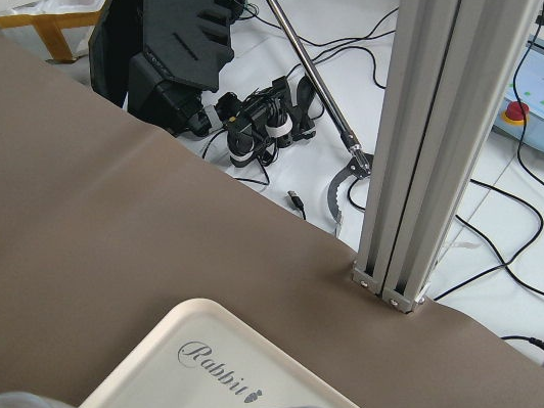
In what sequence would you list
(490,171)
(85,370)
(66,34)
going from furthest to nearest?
(66,34), (490,171), (85,370)

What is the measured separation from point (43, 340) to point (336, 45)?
0.73 metres

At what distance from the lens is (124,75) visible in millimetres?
759

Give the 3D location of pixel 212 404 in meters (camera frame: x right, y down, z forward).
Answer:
(-0.052, 0.175, 0.410)

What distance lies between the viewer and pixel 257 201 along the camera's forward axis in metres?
0.55

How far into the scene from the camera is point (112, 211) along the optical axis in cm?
55.3

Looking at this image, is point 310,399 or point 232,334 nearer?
point 310,399

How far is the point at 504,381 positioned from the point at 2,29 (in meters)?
0.96

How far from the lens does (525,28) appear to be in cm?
23.2

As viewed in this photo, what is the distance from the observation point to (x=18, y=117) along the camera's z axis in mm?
672

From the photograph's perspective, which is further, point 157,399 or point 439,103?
point 157,399

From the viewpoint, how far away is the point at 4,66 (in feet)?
2.48

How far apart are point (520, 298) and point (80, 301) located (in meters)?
0.51

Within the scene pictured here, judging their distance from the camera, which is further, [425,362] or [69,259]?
[69,259]

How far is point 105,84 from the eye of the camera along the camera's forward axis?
2.384 ft

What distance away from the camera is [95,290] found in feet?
1.60

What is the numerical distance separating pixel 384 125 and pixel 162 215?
0.31 meters

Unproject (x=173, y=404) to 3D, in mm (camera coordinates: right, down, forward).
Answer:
(-87, 176, 412)

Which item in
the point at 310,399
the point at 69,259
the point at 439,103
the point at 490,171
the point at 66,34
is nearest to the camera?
the point at 439,103

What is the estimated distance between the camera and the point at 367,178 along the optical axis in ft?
2.30

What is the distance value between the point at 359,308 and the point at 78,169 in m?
0.39

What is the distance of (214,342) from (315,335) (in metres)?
0.10

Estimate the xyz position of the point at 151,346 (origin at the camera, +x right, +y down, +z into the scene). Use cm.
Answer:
(-11.4, 13.5, 44.3)
